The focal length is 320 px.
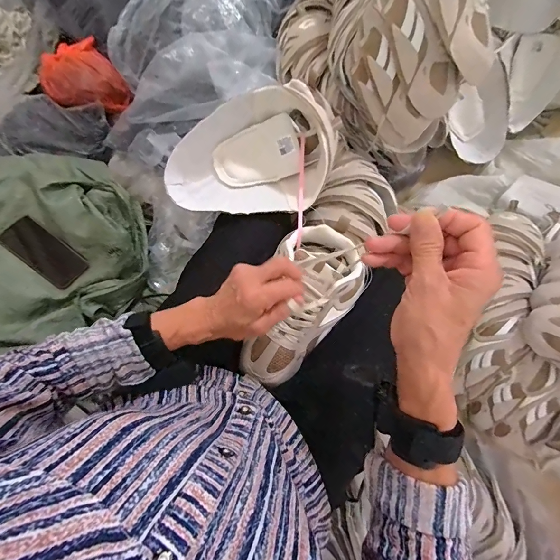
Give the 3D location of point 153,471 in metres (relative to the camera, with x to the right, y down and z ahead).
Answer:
(-0.079, 0.119, 0.199)

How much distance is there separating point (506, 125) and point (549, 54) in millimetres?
157

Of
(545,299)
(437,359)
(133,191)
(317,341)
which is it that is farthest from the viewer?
(133,191)

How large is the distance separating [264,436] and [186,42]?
2.852 feet

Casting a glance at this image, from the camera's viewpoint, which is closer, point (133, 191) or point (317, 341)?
point (317, 341)

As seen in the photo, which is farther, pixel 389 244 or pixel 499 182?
pixel 499 182

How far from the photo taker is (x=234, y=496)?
21.2 centimetres

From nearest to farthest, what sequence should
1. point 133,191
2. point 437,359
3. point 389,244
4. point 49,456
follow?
point 49,456, point 437,359, point 389,244, point 133,191

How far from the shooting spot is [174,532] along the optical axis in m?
0.182

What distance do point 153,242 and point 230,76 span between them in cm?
43.3

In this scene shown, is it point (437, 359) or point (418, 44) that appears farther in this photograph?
point (418, 44)

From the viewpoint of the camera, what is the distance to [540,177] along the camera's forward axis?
86.8cm

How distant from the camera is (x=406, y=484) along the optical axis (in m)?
0.241

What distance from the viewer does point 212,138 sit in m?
0.464

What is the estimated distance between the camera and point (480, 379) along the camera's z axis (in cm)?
67.0

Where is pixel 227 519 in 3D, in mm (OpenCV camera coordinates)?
(-33, 148, 198)

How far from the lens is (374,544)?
0.262 metres

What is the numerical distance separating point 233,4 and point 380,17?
51.9 centimetres

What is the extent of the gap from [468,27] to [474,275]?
413 mm

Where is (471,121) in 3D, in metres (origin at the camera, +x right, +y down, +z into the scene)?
(0.489, -0.404, 0.816)

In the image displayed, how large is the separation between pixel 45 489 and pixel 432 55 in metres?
0.634

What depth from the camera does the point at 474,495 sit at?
60.4cm

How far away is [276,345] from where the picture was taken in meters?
0.450
